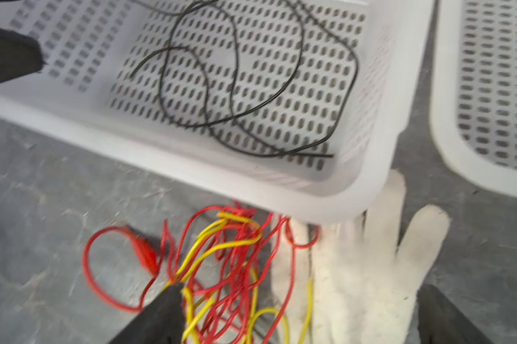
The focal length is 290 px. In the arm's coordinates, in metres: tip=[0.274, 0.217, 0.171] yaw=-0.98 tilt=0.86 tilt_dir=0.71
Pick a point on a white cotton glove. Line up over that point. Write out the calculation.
White cotton glove: at (367, 274)
Spot straight below the gripper: (320, 277)
Gap right in the picture ~ 0.037 m
Gap up in the picture ~ 0.002 m
Picture right, in the arm's axes = (cos(yaw), sin(yaw)) = (cos(-0.98), sin(-0.98)) = (0.557, -0.830)
Picture up, in the arm's axes = (-sin(yaw), cos(yaw)) = (0.830, 0.557)
Move = gap right * picture right + gap up * picture up = 0.037 * (0.557, -0.830) + 0.002 * (0.830, 0.557) = (0.022, -0.030) m
New position = tip + move = (0.274, 0.217) + (0.022, -0.030) = (0.296, 0.187) m
Distance to move = sqrt(0.022**2 + (-0.030)**2) = 0.037 m
Lined up to begin with (within 0.02 m)? 0.037 >= 0.02, so no
